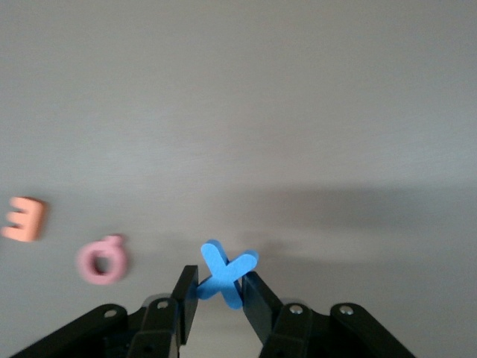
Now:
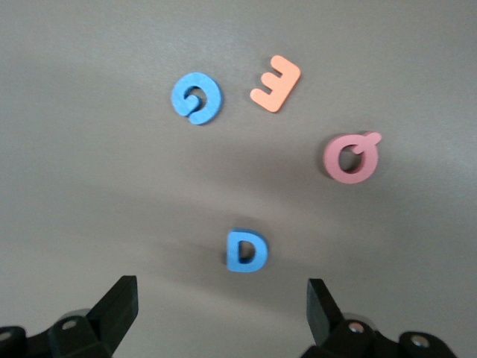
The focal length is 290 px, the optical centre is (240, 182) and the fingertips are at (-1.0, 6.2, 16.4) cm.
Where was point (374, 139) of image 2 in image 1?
[116, 242]
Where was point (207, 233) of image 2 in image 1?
out of view
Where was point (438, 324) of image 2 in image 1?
out of view
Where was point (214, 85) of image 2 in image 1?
out of view
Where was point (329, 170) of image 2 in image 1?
[83, 277]
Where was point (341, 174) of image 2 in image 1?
[95, 277]
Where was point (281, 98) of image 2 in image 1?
[31, 229]
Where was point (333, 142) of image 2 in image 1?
[79, 253]
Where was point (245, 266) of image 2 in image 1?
out of view
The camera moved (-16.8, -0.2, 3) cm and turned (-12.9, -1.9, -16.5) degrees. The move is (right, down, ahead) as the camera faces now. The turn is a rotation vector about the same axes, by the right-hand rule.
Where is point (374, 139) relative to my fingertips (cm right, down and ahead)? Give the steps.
In image 1: (116, 242)
Lens distortion: small
Without the rotation = (116, 242) rotated by (12.9, 1.9, 16.5) degrees = (126, 141)
Parallax in x = 126 - 374 = -248 px
Pixels from centre = 126 - 240 = -114 px
Depth = (focal length · move right - pixels from centre · move ahead) / parallax = (290 · (-16.8) - (-114) · 3) / (-248) = (-4872 - (-342)) / (-248) = -4530 / (-248) = 18.3 cm
Right of the camera = (x - centre x) · depth / focal length = (374 - 240) · 18.3 / 290 = 8.5 cm
Down from the camera = (y - centre y) · depth / focal length = (139 - 182) · 18.3 / 290 = -2.7 cm
Offset = (right, down, depth) - fingertips = (8.5, -2.7, 18.3) - (-1.0, 6.2, 16.4) = (9.5, -8.9, 1.9) cm
Between the fingers? no
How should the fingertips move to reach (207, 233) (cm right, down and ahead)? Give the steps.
In image 1: out of view, so can't triangulate
Depth by eye ≈ 21.5 cm
Right of the camera = (x - centre x) · depth / focal length = (207 - 240) · 21.5 / 290 = -2.4 cm
Down from the camera = (y - centre y) · depth / focal length = (233 - 182) · 21.5 / 290 = 3.8 cm
Offset = (right, down, depth) - fingertips = (-2.4, 3.8, 21.5) - (-1.0, 6.2, 16.4) = (-1.4, -2.4, 5.1) cm
Between the fingers? no
